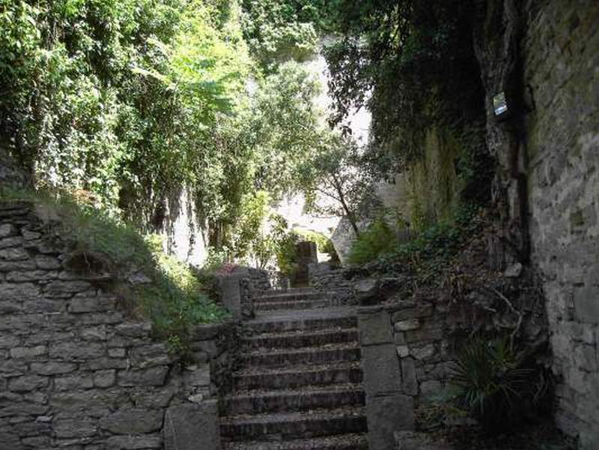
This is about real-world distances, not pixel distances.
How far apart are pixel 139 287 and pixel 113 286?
0.34 meters

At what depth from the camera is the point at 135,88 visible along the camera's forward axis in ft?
28.5

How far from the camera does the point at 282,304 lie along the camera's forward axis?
1051cm

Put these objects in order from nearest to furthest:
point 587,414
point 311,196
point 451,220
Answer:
point 587,414 < point 451,220 < point 311,196

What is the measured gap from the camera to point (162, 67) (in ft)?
29.7

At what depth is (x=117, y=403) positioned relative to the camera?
187 inches

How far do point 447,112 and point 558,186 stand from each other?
3.50 m

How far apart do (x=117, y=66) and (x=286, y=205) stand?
1083 cm

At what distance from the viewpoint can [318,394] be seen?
597 cm

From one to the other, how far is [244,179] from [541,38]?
9.74m

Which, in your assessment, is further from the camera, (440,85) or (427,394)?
(440,85)

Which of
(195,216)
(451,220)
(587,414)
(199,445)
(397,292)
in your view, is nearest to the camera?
(587,414)

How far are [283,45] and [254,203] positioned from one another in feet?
24.5

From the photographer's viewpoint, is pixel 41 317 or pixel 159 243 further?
pixel 159 243

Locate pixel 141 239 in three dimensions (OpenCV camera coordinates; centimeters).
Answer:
(-188, 17, 621)

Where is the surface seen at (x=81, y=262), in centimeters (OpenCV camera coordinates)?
(-203, 34, 485)

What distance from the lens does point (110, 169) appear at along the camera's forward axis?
786 centimetres

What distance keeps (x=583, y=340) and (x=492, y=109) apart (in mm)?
2675

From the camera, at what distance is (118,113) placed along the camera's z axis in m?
8.27

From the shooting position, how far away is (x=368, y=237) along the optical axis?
10.7m

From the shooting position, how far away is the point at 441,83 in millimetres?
7148

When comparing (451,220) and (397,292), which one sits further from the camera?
(451,220)

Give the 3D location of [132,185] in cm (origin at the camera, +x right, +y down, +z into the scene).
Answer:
(-281, -66, 880)
